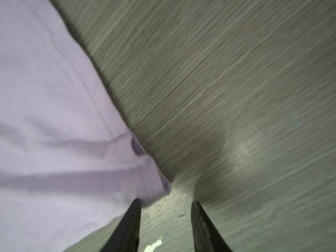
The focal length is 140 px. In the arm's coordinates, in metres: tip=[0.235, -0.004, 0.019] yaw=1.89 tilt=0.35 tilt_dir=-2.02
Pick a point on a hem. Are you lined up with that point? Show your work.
Hem: at (156, 183)
Going straight down, the gripper lands at: (168, 196)
Offset right in the picture: about -0.008 m
Offset up in the picture: about 0.012 m
Picture right, in the arm's axes = (cos(yaw), sin(yaw)) = (cos(1.89), sin(1.89)) = (-0.314, 0.949)
Picture up, in the arm's axes = (-sin(yaw), cos(yaw)) = (-0.949, -0.314)
Move = offset right * picture right + offset up * picture up = -0.008 * (-0.314, 0.949) + 0.012 * (-0.949, -0.314) = (-0.009, -0.011) m
Goal = tip + move = (0.235, -0.004) + (-0.009, -0.011) = (0.226, -0.015) m
Length of the move = sqrt((-0.009)^2 + (-0.011)^2) = 0.014 m
Lined up (within 0.02 m)? 0.014 < 0.02, so yes
